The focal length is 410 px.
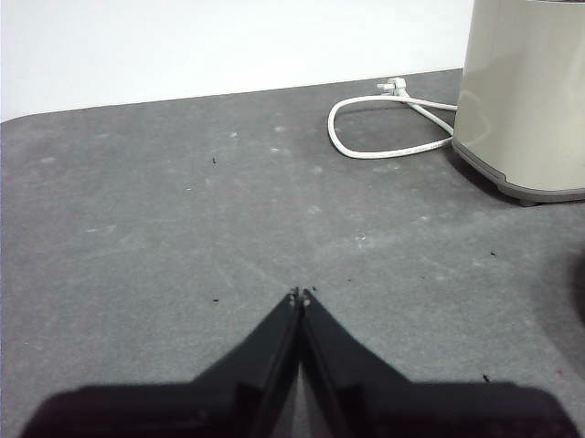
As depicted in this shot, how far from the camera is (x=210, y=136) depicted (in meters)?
0.577

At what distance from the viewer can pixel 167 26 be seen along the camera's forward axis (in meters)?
0.668

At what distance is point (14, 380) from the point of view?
0.257m

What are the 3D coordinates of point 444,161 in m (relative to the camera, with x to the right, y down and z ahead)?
(0.165, -0.067, 0.473)

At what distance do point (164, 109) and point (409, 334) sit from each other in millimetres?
569

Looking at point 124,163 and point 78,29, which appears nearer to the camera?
point 124,163

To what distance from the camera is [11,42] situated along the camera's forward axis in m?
0.631

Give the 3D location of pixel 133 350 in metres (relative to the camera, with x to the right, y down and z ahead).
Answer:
(-0.107, 0.086, 0.271)

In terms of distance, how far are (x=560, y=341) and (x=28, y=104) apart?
78.7 cm

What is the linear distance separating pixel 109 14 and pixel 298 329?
69.9 centimetres

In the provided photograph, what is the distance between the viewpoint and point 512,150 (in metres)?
0.362

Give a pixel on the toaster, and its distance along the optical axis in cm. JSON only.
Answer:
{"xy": [530, 101], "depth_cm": 33.4}

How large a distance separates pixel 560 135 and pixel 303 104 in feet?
1.352

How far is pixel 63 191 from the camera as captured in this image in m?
0.462

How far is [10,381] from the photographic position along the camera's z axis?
0.256 meters

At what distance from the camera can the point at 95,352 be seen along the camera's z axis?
10.71 inches

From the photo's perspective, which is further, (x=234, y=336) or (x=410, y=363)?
(x=234, y=336)

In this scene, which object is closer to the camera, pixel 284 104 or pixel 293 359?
pixel 293 359
